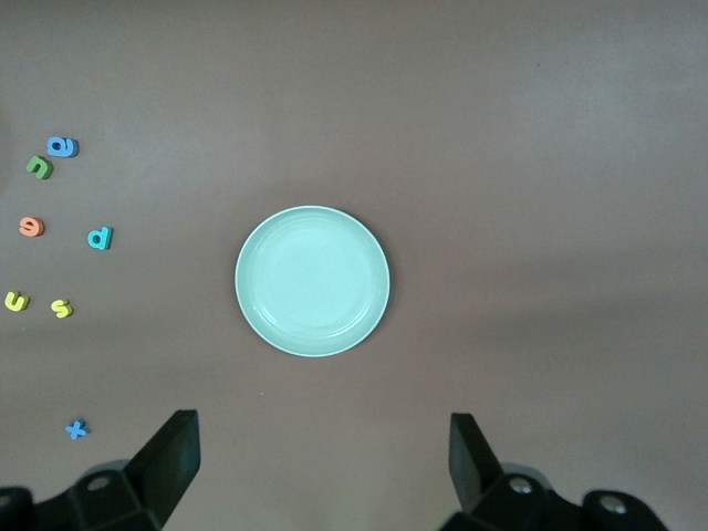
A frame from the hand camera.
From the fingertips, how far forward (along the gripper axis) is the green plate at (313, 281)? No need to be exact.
Around 41 centimeters

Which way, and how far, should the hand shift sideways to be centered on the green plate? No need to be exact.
Left: 4 centimeters

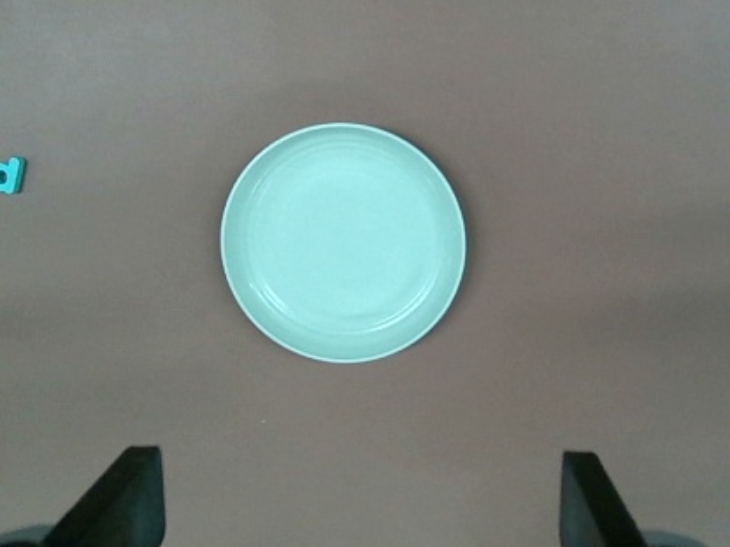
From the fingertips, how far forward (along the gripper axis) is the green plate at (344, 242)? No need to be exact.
Around 41 centimeters

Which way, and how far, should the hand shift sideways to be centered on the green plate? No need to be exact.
Left: 4 centimeters

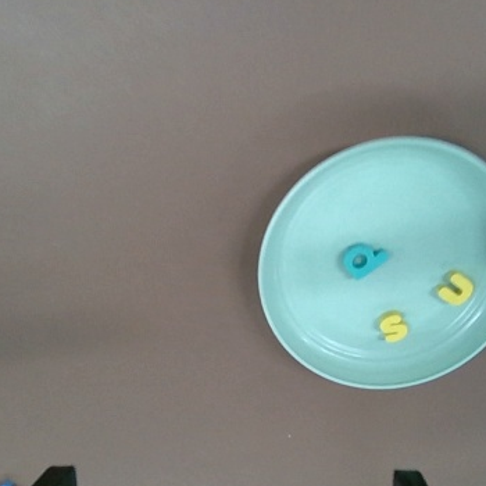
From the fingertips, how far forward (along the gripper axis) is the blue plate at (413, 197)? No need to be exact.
Around 24 centimeters

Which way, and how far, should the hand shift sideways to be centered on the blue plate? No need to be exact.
Right: 11 centimeters

